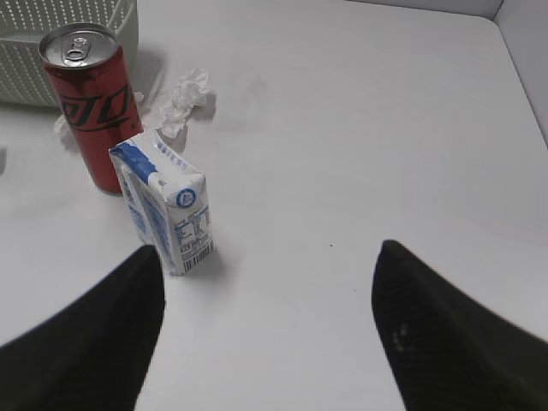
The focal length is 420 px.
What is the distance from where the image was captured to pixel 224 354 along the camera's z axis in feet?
1.003

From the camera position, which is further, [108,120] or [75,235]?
[75,235]

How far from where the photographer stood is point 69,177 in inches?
15.63

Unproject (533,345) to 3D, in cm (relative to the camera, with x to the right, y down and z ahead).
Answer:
(4.4, 2.6, 7.2)

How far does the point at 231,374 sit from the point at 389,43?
46.5 centimetres

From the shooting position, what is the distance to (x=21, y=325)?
1.012 ft

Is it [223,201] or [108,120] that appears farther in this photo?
[223,201]

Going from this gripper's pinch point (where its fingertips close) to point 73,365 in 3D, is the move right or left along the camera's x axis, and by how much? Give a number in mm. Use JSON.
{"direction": "left", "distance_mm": 31}

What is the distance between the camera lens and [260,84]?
50.0 centimetres

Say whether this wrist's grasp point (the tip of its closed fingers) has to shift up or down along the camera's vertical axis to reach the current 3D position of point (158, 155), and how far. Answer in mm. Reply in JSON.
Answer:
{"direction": "up", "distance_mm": 49}

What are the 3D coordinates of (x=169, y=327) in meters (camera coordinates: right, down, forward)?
(-0.079, 0.103, 0.315)

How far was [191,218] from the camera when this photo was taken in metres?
0.289

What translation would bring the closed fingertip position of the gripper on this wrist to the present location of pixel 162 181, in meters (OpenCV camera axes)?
(-0.071, -0.031, 0.147)

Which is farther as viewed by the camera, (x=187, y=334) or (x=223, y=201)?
(x=223, y=201)

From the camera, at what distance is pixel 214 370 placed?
299 mm

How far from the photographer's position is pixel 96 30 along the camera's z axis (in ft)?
1.005

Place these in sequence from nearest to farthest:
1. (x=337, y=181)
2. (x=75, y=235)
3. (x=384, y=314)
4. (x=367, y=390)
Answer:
(x=384, y=314)
(x=367, y=390)
(x=75, y=235)
(x=337, y=181)

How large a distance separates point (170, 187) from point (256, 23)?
0.388m

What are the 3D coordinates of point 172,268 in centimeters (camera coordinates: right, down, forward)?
(-8.1, 6.2, 32.9)

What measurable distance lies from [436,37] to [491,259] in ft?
1.147

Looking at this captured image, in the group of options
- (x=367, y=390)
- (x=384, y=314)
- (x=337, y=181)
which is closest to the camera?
(x=384, y=314)

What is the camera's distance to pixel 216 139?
441 mm

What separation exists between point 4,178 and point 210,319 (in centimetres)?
23.9

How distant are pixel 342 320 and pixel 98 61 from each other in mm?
259

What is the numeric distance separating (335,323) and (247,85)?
0.969 ft

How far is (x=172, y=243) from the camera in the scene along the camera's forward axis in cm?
29.8

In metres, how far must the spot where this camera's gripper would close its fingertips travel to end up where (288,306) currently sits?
0.222
